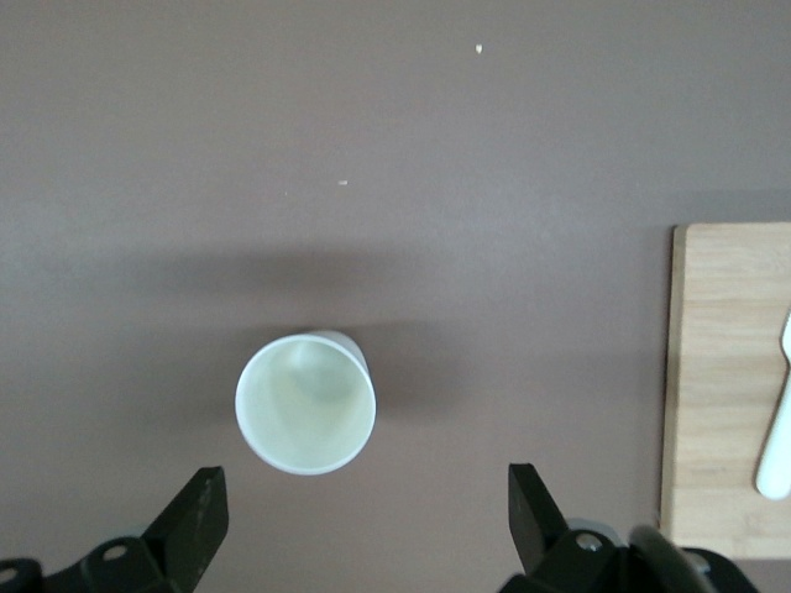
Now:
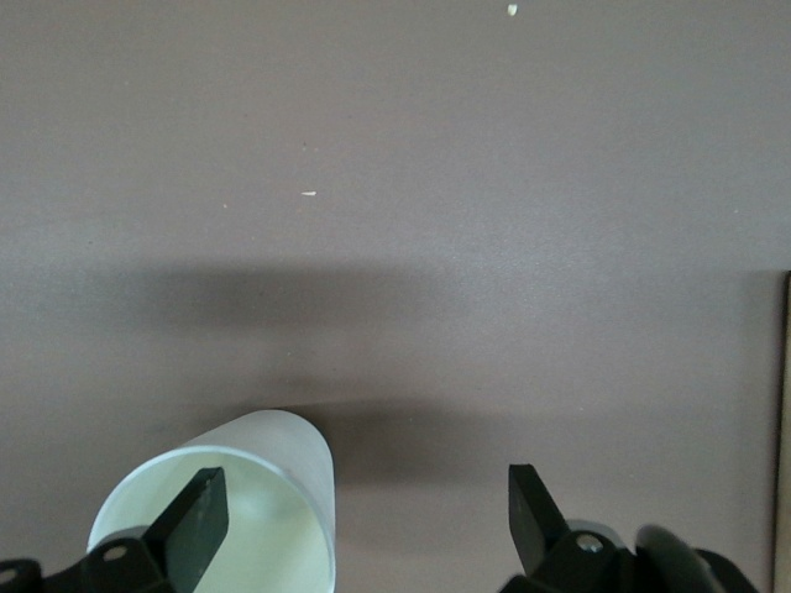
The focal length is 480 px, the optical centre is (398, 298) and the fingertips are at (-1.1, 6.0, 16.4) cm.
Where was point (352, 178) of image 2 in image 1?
[372, 171]
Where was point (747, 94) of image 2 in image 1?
[644, 101]
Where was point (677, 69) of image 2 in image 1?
[595, 86]
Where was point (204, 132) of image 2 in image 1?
[267, 139]
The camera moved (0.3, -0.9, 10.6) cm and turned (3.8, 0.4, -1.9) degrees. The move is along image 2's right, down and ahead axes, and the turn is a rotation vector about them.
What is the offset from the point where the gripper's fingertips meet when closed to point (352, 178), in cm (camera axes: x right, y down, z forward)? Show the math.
Match in image 1: (372, 171)
Lens distortion: small
Without the rotation = (372, 171) rotated by (-3.8, -0.4, 1.9) degrees = (373, 204)
Disparity in y = 204 − 178 = 26 px
Pixels from centre = 204 − 298 = -94 px
Depth = (focal length × move down − pixels from centre × move ahead) ÷ disparity = (480 × (-0.9) − (-94) × 10.6) ÷ 26 = (-432 − (-996.4)) ÷ 26 = 564.4 ÷ 26 = 21.7 cm
Right of the camera = (x − centre x) × depth ÷ focal length = (352 − 398) × 21.7 ÷ 480 = -2.1 cm
Down from the camera = (y − centre y) × depth ÷ focal length = (178 − 298) × 21.7 ÷ 480 = -5.4 cm
Offset = (right, down, depth) − fingertips = (-2.1, -5.4, 21.7) − (-1.1, 6.0, 16.4) = (-1.0, -11.4, 5.3) cm
Between the fingers? no
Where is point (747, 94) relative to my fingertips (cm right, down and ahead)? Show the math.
Match in image 1: (644, 101)
Lens distortion: small
Without the rotation = (644, 101) rotated by (-3.8, -0.4, 1.9) degrees = (640, 146)
Disparity in x = 640 − 747 = -107 px
Pixels from centre = 640 − 398 = 242 px
Depth = (focal length × move right − pixels from centre × move ahead) ÷ disparity = (480 × 0.3 − 242 × 10.6) ÷ (-107) = (144 − 2565.2) ÷ (-107) = -2421.2 ÷ (-107) = 22.6 cm
Right of the camera ≈ 16.6 cm
Down from the camera ≈ -9.8 cm
Offset = (right, down, depth) − fingertips = (16.6, -9.8, 22.6) − (-1.1, 6.0, 16.4) = (17.7, -15.8, 6.2) cm
Between the fingers? no
